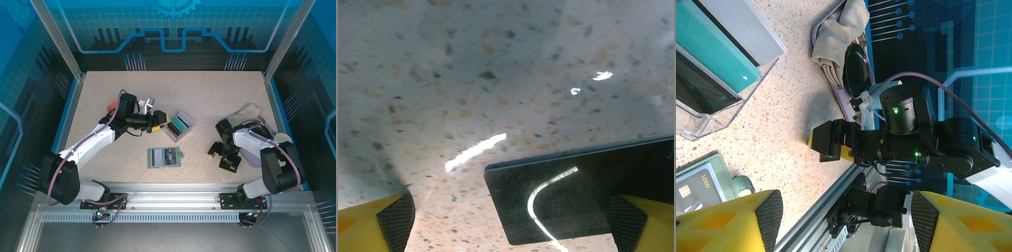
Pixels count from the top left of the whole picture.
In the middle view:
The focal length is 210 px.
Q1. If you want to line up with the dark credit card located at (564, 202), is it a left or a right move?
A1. right

